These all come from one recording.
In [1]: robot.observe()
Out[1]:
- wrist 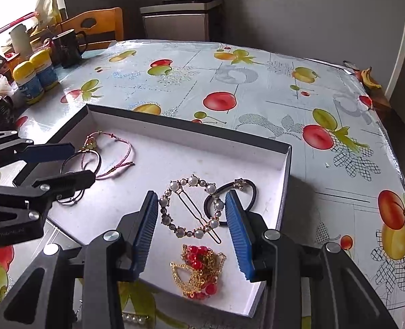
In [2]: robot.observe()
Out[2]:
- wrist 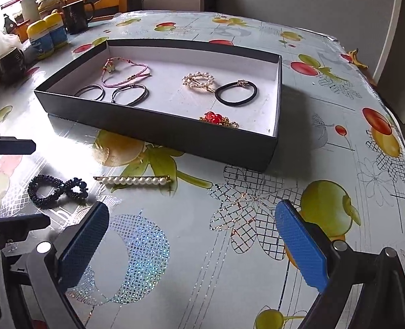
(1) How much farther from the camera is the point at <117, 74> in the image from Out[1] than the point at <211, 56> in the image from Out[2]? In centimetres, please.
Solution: 15.9 cm.
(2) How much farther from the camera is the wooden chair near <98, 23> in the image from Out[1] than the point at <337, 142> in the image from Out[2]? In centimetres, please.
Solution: 42.5 cm.
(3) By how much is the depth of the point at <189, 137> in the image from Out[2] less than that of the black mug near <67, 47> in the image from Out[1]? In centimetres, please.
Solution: 30.3 cm.
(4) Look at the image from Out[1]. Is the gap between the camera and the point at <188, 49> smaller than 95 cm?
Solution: Yes.
